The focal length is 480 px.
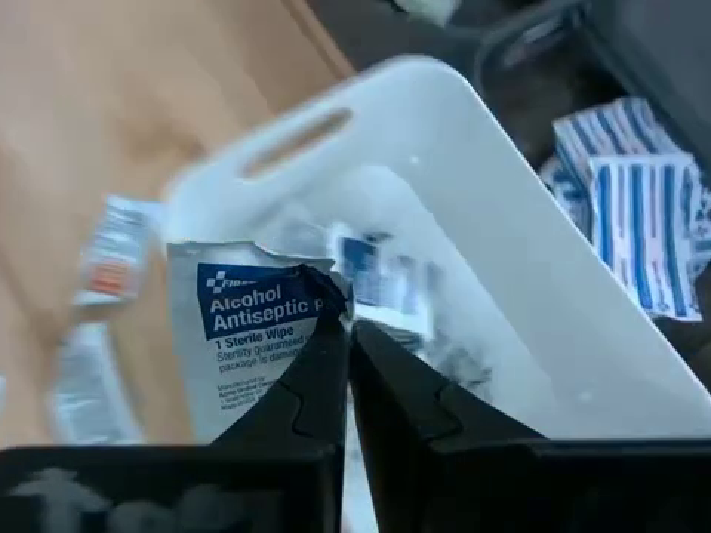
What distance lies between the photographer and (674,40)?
267 millimetres

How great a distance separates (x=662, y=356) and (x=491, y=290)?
3.40 inches

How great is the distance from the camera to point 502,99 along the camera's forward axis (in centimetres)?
29.7

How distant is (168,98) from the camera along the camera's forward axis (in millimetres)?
266

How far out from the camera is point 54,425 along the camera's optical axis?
209 millimetres

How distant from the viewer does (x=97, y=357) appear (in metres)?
0.218

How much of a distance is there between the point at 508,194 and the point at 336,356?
0.511 ft

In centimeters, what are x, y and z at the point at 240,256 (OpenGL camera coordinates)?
(-2.6, 0.2, -10.9)

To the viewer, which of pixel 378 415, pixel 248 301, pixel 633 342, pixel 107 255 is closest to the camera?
pixel 378 415

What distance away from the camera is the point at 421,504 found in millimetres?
65

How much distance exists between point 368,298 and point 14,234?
183 mm

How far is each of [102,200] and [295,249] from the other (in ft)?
0.357

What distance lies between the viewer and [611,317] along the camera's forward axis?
0.205 meters

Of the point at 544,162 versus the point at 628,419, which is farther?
the point at 544,162

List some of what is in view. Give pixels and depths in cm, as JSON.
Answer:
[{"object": "alcohol wipe sachet", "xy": [248, 348], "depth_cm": 11.0}, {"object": "white bin", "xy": [536, 296], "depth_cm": 23.9}]

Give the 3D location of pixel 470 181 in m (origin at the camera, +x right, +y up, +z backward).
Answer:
(0.053, 0.040, -0.234)

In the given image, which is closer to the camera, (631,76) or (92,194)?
(92,194)

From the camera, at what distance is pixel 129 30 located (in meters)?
0.274
